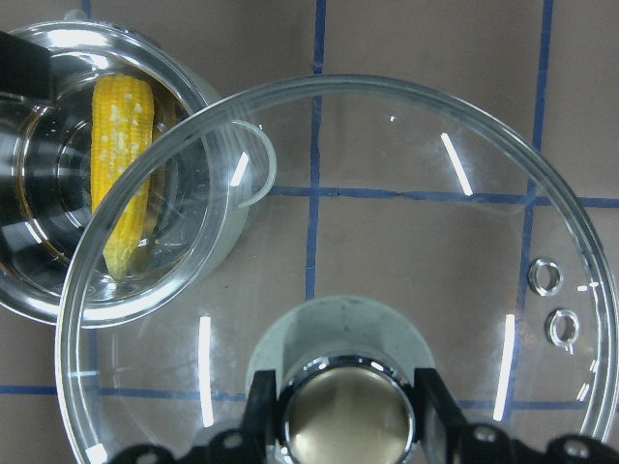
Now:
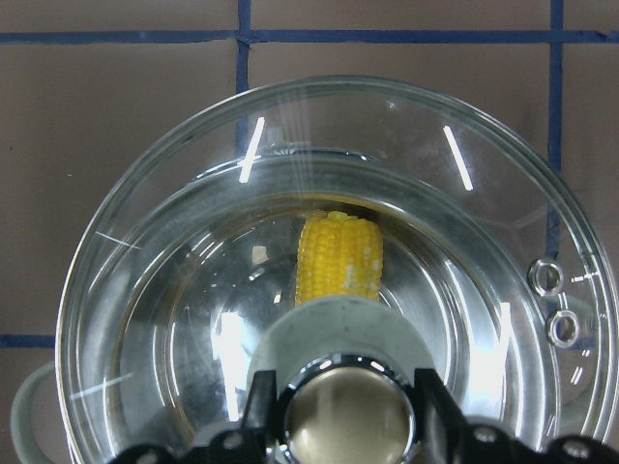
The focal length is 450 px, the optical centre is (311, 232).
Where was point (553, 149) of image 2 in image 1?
[317, 46]
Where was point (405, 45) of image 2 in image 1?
out of view
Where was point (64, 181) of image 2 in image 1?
out of view
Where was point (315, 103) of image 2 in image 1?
out of view
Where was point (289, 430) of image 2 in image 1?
moved
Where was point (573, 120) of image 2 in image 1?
[332, 24]
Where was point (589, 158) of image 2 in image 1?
[344, 54]
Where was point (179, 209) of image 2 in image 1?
out of view
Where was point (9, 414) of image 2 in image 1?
out of view
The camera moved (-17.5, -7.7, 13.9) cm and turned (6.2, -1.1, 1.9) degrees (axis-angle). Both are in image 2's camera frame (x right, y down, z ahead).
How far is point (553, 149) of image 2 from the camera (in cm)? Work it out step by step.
Same point in image 1: (317, 46)
Lens distortion: small
Without the rotation = (317, 46) rotated by (-6.2, 1.1, -1.9) degrees = (320, 100)
Shift in x = 320 - 553 = -233 px
Pixels from centre = 320 - 311 = 9 px
Depth = (focal length * move right - pixels from centre * move ahead) / shift = (450 * (-17.5) - 9 * 13.9) / (-233) = (-7875 - 125.1) / (-233) = -8000.1 / (-233) = 34.3 cm
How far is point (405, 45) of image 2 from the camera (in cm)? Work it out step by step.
Same point in image 1: out of view, so can't triangulate
Depth ~ 34.5 cm
